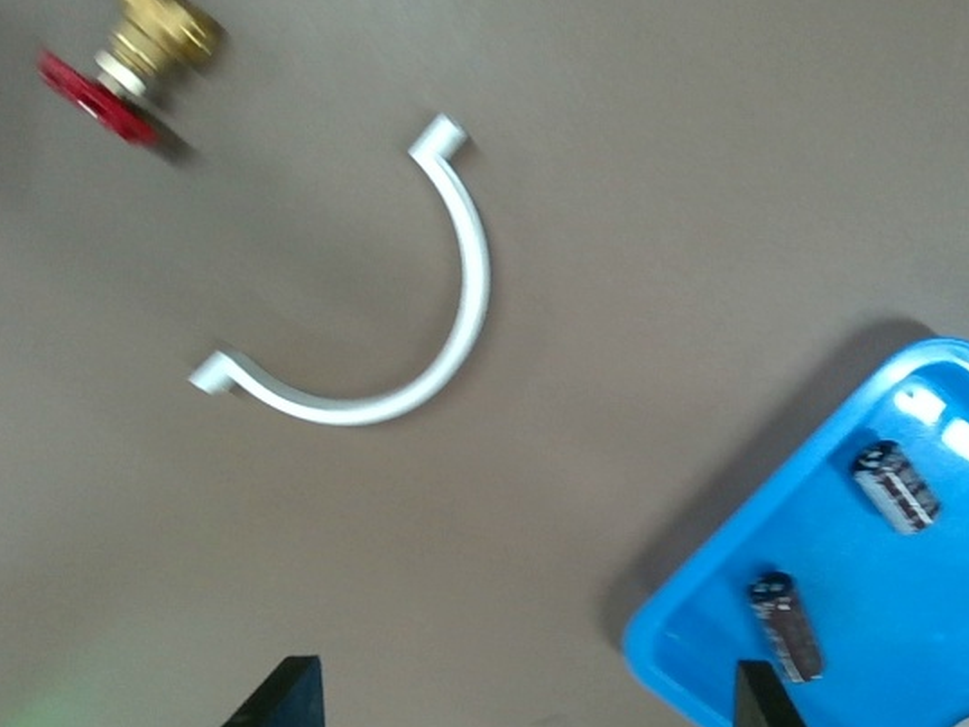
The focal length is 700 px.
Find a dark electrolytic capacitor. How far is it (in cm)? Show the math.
Pixel: (776, 605)
Edge pixels: (765, 574), (806, 680)
Span in pixels = √((806 − 765)² + (680 − 574)²) = 114 px
Physical span ≈ 6.6 cm
Depth = focal length × physical span / span in pixels = 700 × 6.6 / 114 = 40.5 cm
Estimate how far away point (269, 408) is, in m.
0.41
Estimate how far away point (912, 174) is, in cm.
36.0
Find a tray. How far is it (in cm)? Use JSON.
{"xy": [946, 623], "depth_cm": 43.0}
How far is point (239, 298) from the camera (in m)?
0.39
